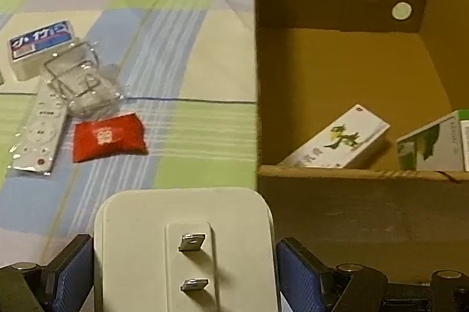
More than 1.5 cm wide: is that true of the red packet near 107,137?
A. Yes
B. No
A

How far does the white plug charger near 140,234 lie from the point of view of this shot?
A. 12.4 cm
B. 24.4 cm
A

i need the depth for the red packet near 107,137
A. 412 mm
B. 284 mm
A

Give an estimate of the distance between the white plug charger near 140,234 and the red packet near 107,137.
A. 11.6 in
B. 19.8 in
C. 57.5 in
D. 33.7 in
A

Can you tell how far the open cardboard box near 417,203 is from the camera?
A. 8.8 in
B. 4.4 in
A

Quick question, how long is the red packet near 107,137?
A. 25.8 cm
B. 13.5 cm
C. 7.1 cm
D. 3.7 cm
C

